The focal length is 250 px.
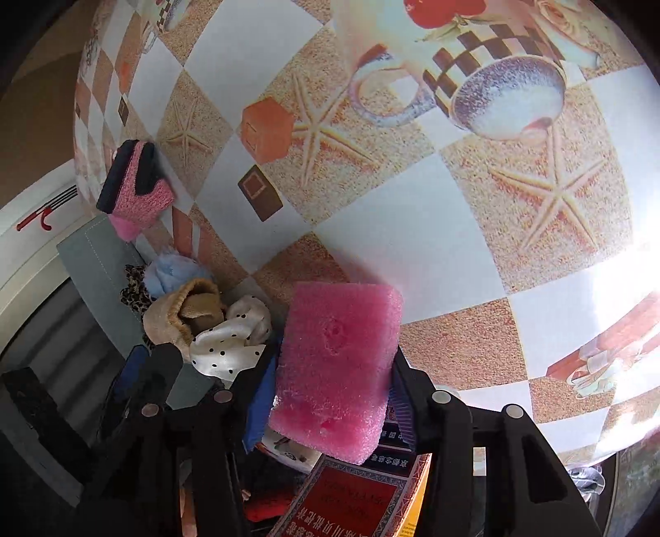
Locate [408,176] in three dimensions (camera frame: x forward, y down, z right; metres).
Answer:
(0.081, -0.037, 0.027)

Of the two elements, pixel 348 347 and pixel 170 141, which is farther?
pixel 170 141

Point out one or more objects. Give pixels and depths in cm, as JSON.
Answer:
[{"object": "pink foam block", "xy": [336, 372], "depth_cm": 9.2}]

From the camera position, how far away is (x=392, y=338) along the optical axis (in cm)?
9.5

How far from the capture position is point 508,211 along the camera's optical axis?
0.07 metres

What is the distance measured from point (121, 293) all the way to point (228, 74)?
0.23 meters

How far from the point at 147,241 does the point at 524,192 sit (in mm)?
311

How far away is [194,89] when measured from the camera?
91 mm

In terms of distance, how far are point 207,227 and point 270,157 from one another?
78mm

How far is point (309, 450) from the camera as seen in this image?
7.75 inches

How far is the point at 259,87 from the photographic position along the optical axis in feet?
0.27

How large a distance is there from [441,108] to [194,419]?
0.12 meters

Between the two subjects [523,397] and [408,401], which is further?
[523,397]

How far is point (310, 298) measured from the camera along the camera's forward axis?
108 mm

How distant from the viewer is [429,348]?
125 millimetres

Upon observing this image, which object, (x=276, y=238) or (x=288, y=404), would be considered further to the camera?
(x=276, y=238)

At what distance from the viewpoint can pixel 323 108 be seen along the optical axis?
78 mm

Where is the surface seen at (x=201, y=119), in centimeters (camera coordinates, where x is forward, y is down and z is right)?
(10.2, -8.7, -7.0)
